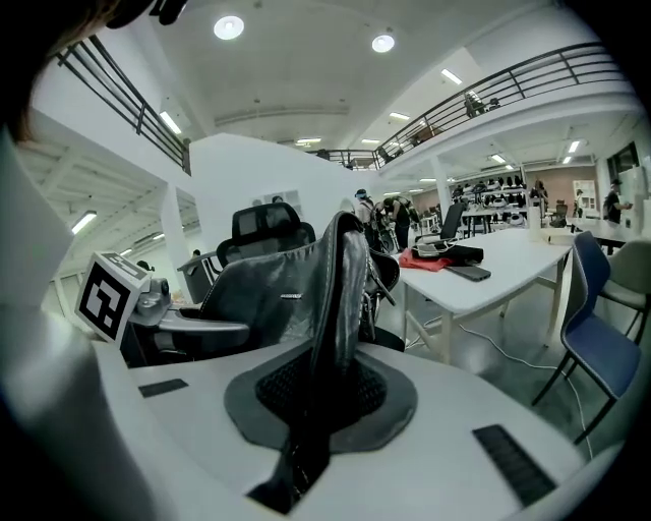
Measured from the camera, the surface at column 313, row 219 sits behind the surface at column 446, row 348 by 2.58 metres.
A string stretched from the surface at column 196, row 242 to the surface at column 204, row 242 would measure 0.59 metres.
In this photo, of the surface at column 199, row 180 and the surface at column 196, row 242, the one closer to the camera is the surface at column 199, row 180.
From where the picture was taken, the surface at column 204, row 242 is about 2.42 metres away.
